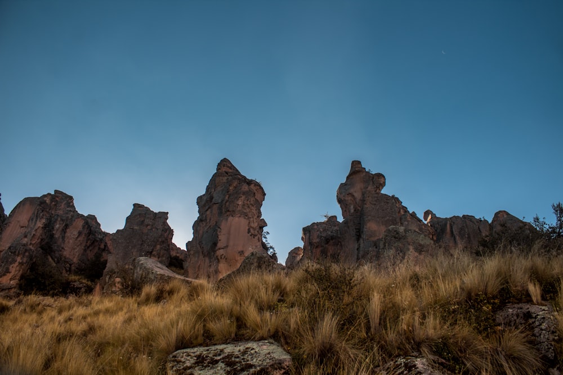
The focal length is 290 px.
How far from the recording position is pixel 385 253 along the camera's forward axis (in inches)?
451

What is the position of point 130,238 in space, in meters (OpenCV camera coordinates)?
(-19.05, 6.46, 36.81)

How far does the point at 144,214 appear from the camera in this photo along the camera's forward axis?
39.6m

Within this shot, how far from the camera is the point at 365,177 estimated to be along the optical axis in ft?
126

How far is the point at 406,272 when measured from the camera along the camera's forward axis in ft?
21.1

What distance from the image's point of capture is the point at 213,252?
1086 inches

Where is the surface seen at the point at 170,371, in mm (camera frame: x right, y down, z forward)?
(-1332, 2205, 3498)

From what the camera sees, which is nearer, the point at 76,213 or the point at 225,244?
the point at 225,244

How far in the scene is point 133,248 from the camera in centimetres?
3606

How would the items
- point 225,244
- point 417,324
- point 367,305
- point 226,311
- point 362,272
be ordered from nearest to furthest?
point 417,324
point 367,305
point 226,311
point 362,272
point 225,244

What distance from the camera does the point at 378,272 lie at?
7.93 m

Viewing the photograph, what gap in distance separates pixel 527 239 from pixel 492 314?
33.8 ft

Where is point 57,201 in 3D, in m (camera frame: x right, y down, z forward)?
(-29.98, 1.89, 39.12)

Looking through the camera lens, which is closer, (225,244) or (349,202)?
(225,244)

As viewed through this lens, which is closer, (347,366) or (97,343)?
(347,366)

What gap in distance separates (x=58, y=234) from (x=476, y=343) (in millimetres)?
43584

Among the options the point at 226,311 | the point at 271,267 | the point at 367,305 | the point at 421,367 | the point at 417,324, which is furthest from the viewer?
the point at 271,267

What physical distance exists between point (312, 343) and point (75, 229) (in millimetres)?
42574

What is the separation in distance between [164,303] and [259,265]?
3.12 metres

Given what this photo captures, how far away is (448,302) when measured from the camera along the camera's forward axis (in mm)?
4473

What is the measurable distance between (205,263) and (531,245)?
24748 mm

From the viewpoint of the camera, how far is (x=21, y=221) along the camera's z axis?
1390 inches

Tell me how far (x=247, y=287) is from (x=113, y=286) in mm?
9101
